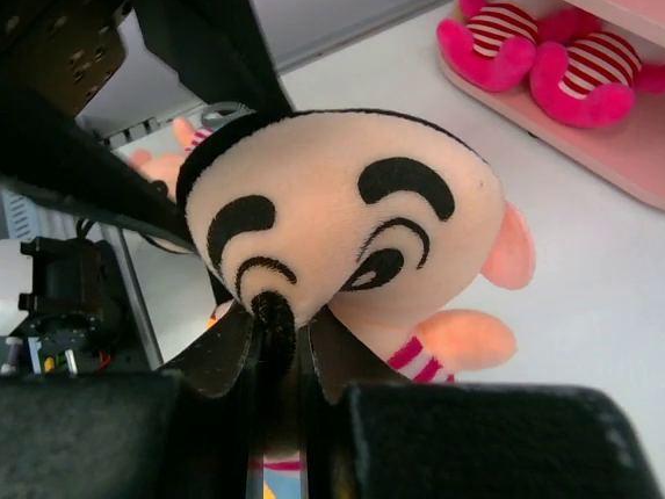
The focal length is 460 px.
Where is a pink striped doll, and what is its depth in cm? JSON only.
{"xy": [363, 215], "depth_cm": 10.7}
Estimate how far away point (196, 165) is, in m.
0.122
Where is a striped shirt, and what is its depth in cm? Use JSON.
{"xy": [604, 58], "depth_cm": 46.3}
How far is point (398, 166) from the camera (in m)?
0.112
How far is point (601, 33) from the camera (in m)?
0.476
